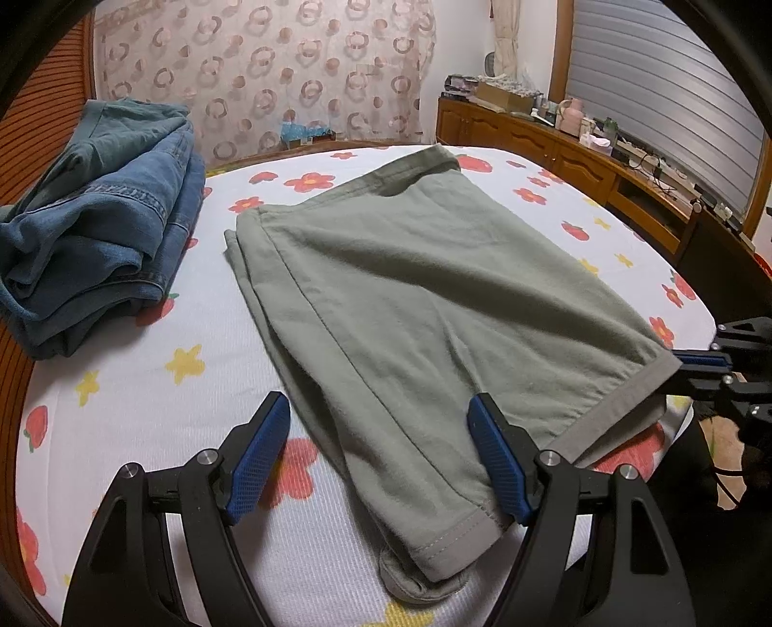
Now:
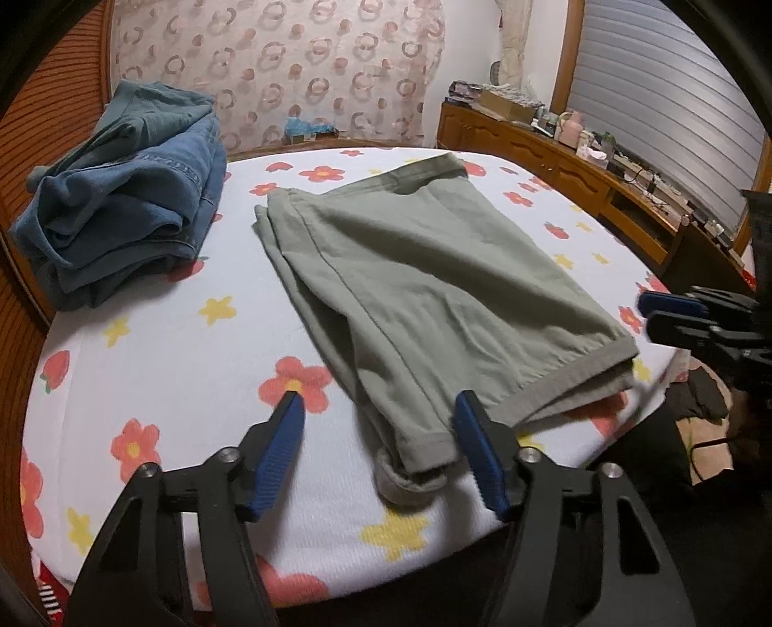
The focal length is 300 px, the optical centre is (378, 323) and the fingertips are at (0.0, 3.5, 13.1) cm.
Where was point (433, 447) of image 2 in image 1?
[451, 548]
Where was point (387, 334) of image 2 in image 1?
[378, 395]
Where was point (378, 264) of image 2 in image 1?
[363, 291]
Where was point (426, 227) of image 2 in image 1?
[419, 233]
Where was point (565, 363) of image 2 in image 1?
[605, 394]
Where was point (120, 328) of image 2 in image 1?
[91, 383]
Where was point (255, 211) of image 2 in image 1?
[225, 236]
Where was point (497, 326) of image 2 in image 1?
[514, 357]
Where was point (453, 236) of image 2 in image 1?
[452, 242]
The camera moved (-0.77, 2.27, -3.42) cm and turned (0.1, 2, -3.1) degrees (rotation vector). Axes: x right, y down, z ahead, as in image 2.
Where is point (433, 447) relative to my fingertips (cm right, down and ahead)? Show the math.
Same point in image 1: (451, 548)
Lens distortion: too large to triangulate
Estimated depth ≈ 10.2 cm
Right of the camera ≈ 2.0 cm
Down from the camera ≈ 4.6 cm
Offset = (right, down, depth) - fingertips = (2.0, 4.6, 10.2) - (0.0, 3.5, 13.1) = (2.0, 1.1, -2.9) cm
Is that point where the fingertips would close? maybe
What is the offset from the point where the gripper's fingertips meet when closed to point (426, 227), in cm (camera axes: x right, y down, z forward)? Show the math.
Same point in image 1: (419, 233)
Lens distortion: too large to triangulate
Estimated depth ≈ 20.6 cm
Right of the camera ≈ 3.5 cm
Down from the camera ≈ -6.9 cm
Offset = (right, down, depth) - fingertips = (3.5, -6.9, 20.6) - (0.0, 3.5, 13.1) = (3.5, -10.4, 7.5) cm
Is that point where the fingertips would close? no
